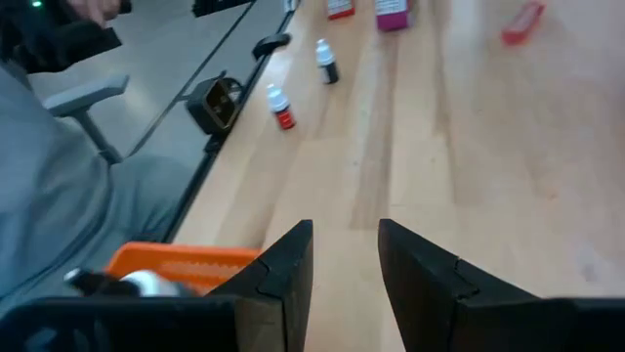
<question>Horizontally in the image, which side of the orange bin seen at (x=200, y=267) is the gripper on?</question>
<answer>right</answer>
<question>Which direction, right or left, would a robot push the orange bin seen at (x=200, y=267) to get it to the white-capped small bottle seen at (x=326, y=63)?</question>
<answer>right</answer>
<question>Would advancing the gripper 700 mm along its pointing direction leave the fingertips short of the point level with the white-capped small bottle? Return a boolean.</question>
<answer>false</answer>
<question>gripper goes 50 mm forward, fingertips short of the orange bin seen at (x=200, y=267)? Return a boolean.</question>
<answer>true</answer>
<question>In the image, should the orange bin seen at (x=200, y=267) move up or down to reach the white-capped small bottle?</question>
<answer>up</answer>
